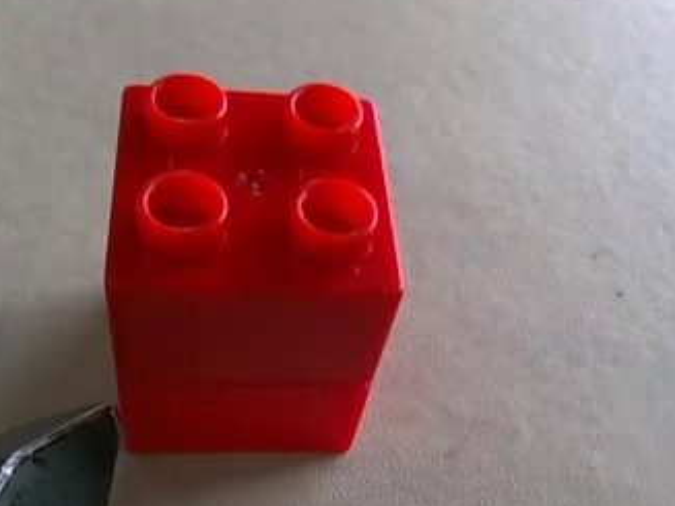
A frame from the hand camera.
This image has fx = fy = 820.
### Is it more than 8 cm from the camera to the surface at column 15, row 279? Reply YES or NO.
YES

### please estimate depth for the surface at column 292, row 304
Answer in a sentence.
It's 8.4 cm away.

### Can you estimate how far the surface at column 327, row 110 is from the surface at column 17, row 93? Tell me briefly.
Close to 7.3 cm.

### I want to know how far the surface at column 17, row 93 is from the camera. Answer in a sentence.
It's about 14.5 cm away.

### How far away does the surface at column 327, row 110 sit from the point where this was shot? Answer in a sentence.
I'd estimate 9.8 cm.

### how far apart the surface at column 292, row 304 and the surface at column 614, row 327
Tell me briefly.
Around 6.8 cm, point to point.

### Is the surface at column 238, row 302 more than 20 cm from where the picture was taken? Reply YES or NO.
NO

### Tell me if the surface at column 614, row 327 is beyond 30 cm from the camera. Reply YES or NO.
NO

